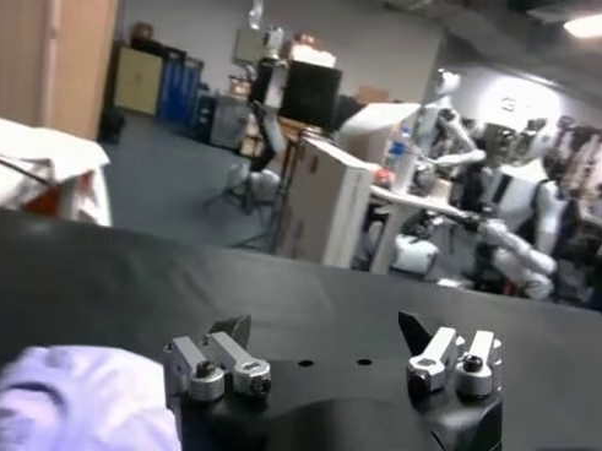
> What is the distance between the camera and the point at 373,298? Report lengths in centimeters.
Approx. 61.8cm.
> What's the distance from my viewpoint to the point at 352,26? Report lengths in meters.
Approx. 6.210m.
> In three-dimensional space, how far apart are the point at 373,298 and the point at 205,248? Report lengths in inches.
Approx. 10.6in.
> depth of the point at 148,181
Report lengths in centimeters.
Approx. 355.8cm.
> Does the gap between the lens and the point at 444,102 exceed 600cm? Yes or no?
No.
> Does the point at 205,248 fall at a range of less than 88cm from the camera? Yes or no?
Yes.
